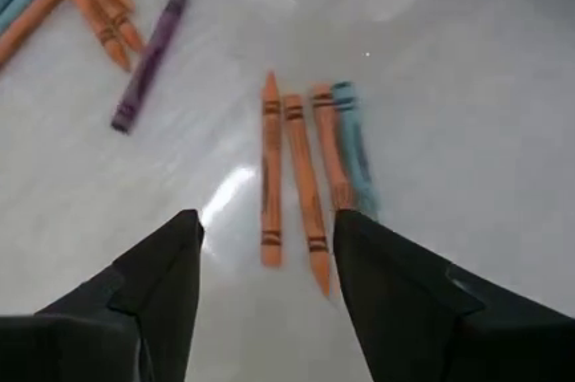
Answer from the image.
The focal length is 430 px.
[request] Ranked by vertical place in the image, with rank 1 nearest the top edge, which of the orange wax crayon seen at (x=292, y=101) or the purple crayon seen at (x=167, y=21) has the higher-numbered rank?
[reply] The orange wax crayon
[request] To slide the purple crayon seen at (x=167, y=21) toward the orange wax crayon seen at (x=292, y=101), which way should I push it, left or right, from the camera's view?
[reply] Right
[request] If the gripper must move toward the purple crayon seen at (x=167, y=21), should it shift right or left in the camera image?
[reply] Left
